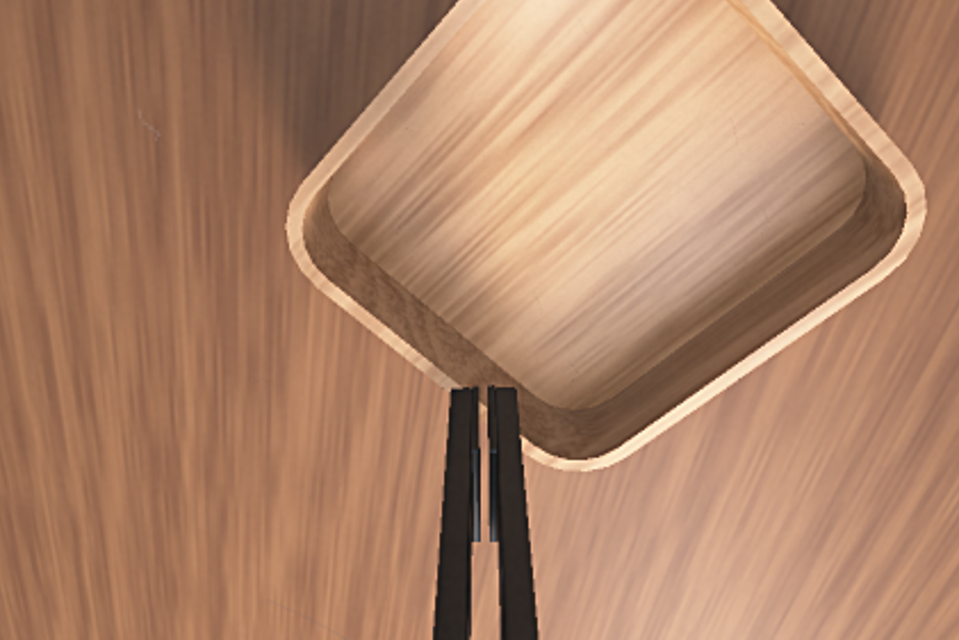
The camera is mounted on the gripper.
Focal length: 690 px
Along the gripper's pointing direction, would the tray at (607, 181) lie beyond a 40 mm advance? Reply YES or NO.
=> NO
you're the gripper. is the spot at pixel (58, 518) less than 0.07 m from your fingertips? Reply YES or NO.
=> NO
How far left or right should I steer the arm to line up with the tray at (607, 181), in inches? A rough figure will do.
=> Right by 1 in
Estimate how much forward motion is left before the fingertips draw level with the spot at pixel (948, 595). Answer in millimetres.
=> 21 mm
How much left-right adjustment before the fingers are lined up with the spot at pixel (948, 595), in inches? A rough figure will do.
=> Right by 5 in
